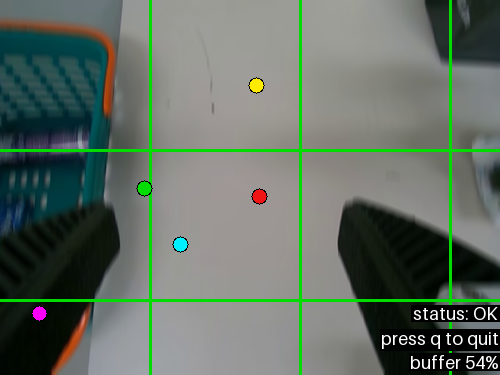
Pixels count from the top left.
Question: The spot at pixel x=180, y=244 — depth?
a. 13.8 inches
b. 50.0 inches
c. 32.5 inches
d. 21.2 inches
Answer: a.

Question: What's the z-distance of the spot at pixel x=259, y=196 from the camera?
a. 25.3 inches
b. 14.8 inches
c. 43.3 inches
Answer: b.

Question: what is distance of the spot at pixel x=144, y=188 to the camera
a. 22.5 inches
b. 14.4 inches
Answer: b.

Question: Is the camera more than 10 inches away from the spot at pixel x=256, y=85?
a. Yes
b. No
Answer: a.

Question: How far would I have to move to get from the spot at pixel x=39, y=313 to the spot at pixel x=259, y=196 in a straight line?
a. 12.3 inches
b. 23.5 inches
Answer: a.

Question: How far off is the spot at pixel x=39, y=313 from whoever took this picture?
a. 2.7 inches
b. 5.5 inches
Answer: a.

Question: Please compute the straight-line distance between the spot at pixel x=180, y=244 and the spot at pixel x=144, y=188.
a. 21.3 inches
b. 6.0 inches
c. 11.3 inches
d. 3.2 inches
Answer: d.

